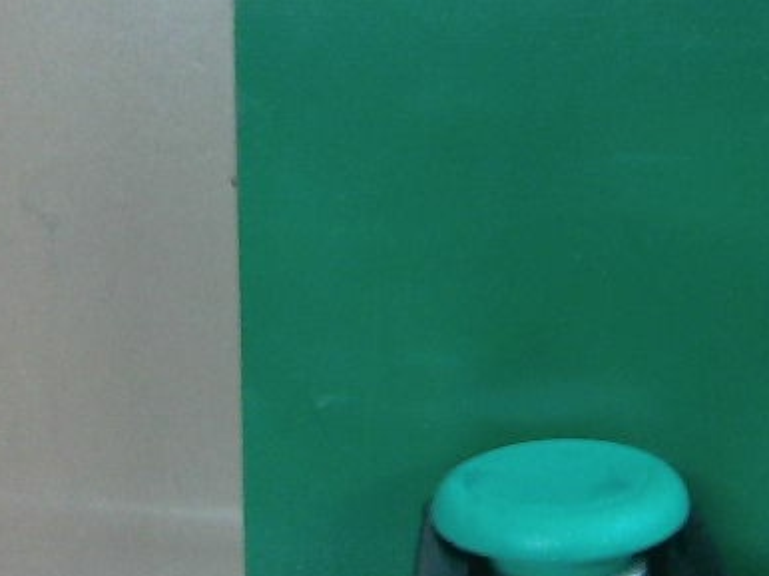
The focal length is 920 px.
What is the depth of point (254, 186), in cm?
16.4
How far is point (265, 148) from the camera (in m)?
0.163
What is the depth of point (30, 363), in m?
0.251
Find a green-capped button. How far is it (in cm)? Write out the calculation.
Pixel: (560, 513)
Opposite edges: (433, 514), (686, 514)
Apparent span = 686 - 433 = 253 px
True span: about 4.0 cm
Distance from the camera = focal length * true span / apparent span = 920 * 4.0 / 253 = 14.5 cm
